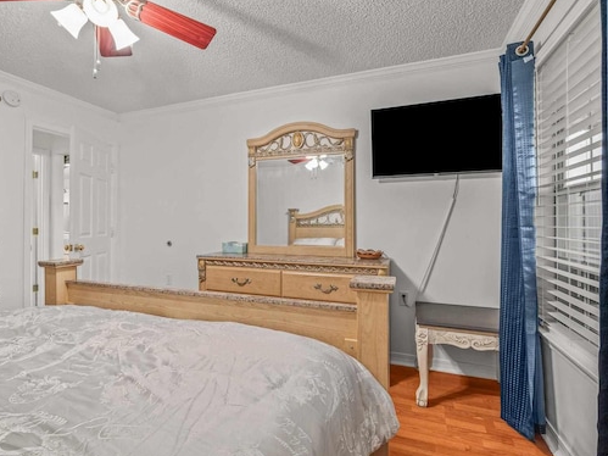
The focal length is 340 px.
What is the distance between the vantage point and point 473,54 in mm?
2729

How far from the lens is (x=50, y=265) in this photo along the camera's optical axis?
6.20 ft

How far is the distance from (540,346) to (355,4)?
2229mm

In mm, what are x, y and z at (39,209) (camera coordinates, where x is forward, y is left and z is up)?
(4373, 3537, 254)

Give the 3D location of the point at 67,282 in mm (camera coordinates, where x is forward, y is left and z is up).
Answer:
(1971, 1417, -323)

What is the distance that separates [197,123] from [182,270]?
1636mm

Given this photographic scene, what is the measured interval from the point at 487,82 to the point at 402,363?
2408 mm

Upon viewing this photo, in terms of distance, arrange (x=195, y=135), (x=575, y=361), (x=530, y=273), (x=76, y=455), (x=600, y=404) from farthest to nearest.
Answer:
(x=195, y=135), (x=530, y=273), (x=575, y=361), (x=600, y=404), (x=76, y=455)

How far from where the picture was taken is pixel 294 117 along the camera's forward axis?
3313mm

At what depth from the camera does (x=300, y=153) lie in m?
3.23

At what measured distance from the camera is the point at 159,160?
153 inches

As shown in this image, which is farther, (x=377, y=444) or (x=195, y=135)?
(x=195, y=135)

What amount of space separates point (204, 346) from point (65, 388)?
41 cm

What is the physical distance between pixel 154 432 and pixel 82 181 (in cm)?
358

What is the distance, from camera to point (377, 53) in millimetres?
2662

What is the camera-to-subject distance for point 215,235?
143 inches

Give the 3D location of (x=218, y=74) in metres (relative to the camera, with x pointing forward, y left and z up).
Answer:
(2.99, 0.77, 1.36)

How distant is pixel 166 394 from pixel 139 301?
1.06 metres

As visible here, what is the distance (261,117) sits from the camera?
3.43 metres

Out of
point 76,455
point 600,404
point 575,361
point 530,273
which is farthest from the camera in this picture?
point 530,273

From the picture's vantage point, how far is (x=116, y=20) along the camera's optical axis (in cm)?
156

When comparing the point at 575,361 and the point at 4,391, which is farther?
the point at 575,361

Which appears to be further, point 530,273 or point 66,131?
point 66,131
